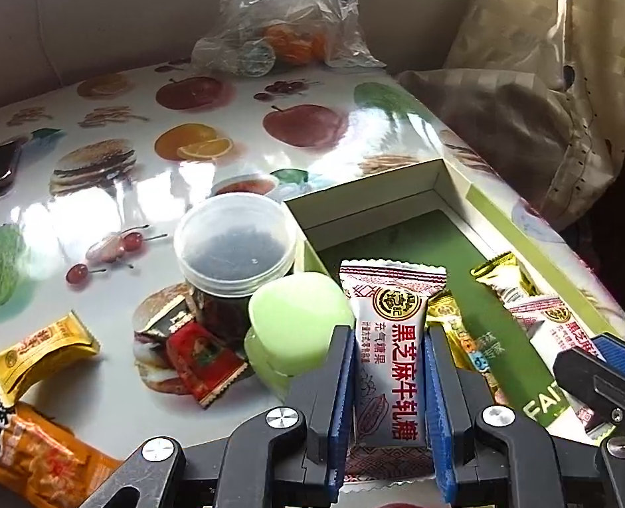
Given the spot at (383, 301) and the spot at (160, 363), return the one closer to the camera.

The spot at (383, 301) is closest.

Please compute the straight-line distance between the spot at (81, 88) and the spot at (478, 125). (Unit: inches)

Around 23.9 in.

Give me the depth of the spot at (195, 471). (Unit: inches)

2.8 in.

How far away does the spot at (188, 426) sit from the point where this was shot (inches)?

8.3 in from the camera.

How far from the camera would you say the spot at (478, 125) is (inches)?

About 23.8 in from the camera.

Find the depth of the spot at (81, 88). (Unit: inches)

I'd say 17.8 in.

